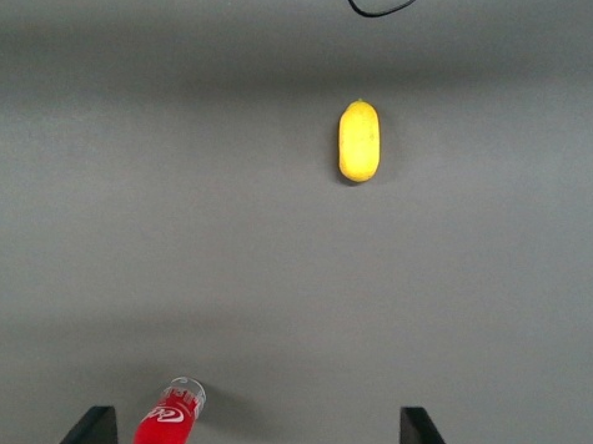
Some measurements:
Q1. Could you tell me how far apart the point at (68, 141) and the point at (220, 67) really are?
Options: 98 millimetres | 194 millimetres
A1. 194 millimetres

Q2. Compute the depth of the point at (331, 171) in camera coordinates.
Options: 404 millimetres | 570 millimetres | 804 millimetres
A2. 570 millimetres

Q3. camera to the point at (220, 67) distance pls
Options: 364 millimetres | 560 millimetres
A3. 560 millimetres

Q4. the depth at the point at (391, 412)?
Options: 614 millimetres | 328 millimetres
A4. 614 millimetres

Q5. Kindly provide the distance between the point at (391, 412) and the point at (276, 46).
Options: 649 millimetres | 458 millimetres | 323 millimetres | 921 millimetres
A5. 458 millimetres

